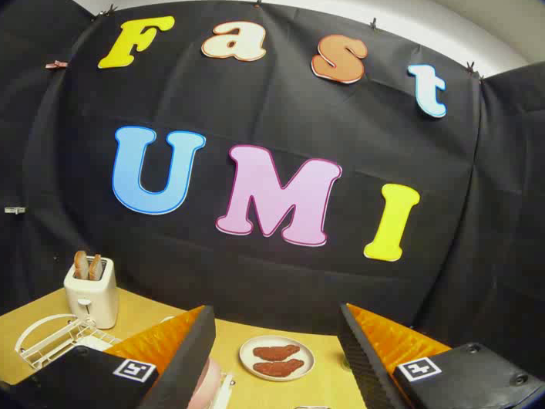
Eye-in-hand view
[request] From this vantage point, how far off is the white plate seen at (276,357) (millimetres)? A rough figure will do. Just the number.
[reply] 539
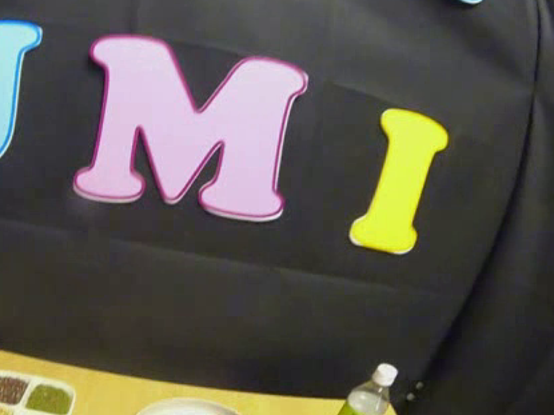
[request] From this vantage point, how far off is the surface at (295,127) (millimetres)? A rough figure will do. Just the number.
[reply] 757
